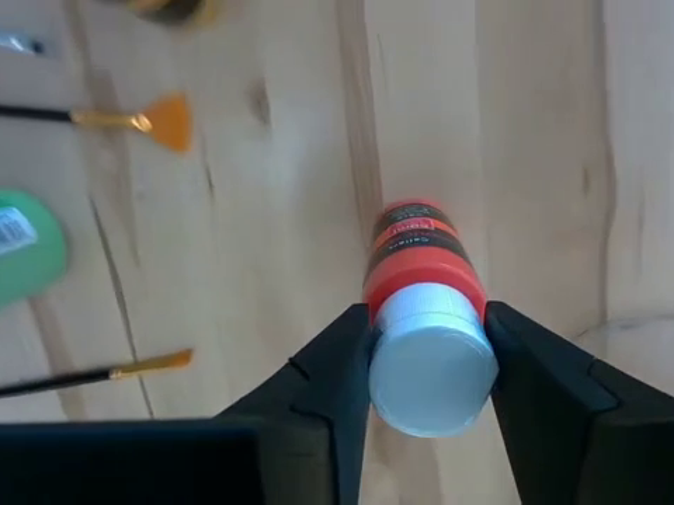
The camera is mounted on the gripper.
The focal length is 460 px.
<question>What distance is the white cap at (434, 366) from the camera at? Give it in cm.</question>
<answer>About 9 centimetres.</answer>
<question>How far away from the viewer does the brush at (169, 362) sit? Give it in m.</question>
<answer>Its depth is about 0.22 metres.</answer>
